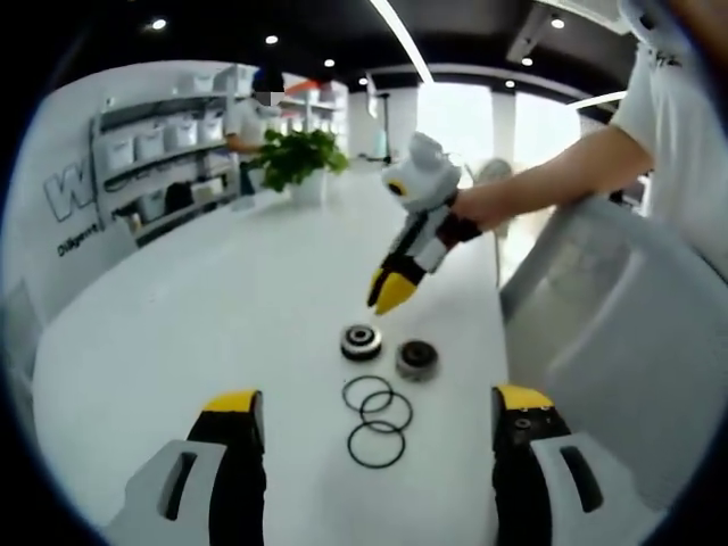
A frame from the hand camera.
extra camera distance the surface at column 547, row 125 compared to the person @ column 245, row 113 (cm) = 198.1
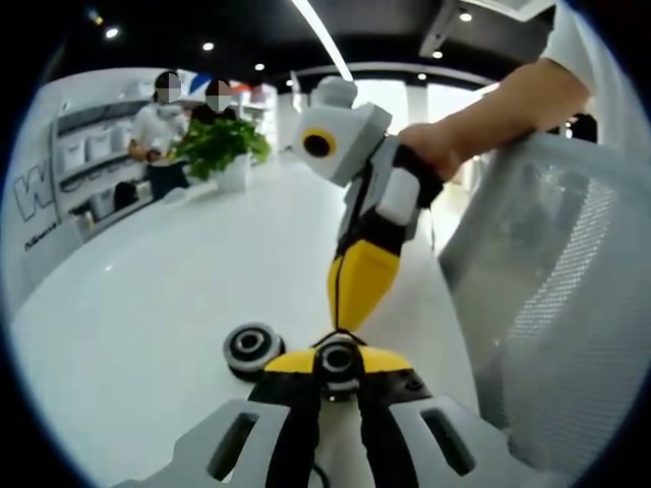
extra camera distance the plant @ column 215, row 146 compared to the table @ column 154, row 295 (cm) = 39.6
